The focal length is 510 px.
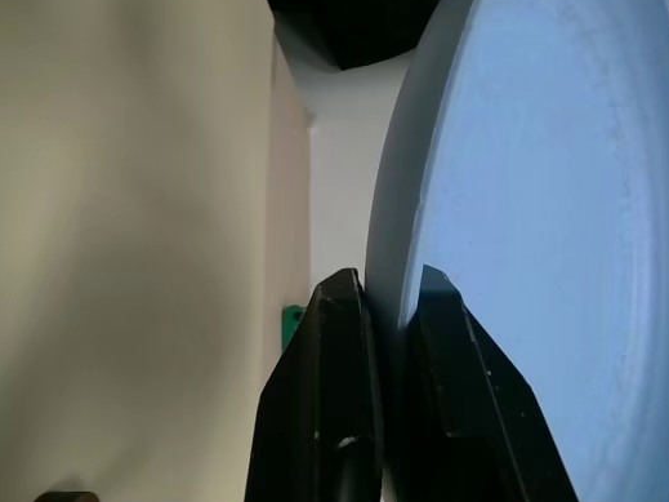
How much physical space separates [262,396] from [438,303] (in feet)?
0.10

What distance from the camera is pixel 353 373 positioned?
0.214 ft

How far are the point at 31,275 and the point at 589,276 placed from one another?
8.67 inches

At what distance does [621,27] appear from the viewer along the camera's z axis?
0.551 feet

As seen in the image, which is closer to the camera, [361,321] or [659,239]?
[361,321]

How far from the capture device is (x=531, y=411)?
0.07m

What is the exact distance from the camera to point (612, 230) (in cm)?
19.2

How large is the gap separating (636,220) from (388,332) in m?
0.17

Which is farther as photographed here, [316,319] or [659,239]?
[659,239]

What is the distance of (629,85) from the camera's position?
182 millimetres

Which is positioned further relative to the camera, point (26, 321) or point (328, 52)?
point (328, 52)

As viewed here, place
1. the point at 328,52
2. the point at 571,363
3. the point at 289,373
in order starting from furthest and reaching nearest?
the point at 328,52
the point at 571,363
the point at 289,373

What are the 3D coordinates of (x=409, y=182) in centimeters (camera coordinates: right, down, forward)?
(1.1, -1.0, 7.6)

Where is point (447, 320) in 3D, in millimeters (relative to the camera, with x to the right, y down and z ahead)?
(16, 10, 73)

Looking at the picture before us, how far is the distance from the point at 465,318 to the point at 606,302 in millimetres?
143

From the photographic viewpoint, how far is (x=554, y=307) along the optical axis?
16.2cm

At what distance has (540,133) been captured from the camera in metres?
0.15

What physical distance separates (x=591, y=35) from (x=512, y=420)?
0.14 meters

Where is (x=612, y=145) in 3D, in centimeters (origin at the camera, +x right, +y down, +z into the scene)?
(10.0, -3.8, 18.5)

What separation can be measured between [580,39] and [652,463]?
0.15m

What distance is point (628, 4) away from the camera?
0.16 m

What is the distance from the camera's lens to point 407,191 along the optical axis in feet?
0.25

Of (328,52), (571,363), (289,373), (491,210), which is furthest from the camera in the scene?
(328,52)
